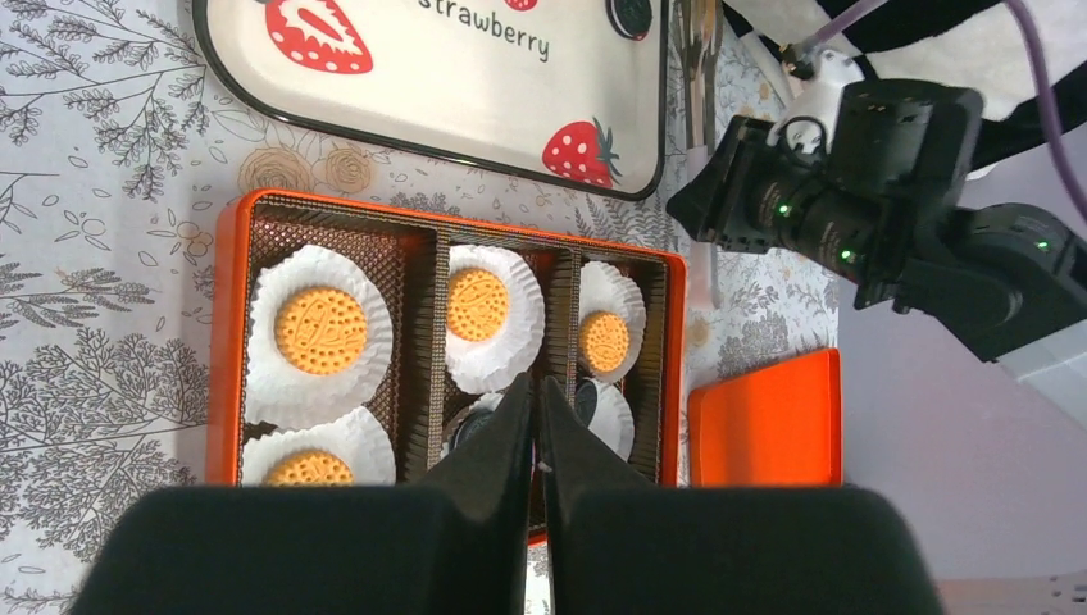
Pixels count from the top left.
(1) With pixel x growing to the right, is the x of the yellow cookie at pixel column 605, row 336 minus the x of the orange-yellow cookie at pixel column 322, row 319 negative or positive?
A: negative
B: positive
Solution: B
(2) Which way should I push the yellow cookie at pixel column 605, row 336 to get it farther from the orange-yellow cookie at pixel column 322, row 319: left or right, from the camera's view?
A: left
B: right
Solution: B
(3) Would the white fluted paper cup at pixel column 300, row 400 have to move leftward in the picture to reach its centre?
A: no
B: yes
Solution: A
